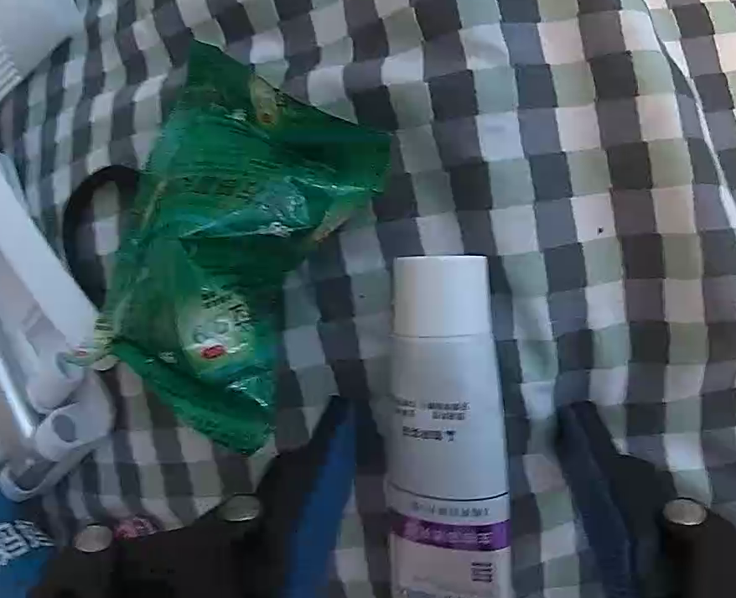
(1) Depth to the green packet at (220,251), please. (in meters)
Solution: 0.100 meters
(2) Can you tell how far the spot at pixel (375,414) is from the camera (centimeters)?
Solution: 11.5 centimeters
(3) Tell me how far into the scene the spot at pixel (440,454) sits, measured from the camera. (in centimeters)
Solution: 9.9 centimeters
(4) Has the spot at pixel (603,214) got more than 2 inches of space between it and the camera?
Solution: Yes
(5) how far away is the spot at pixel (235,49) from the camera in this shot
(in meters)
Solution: 0.120 meters
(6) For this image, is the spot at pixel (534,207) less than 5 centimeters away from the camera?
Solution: No
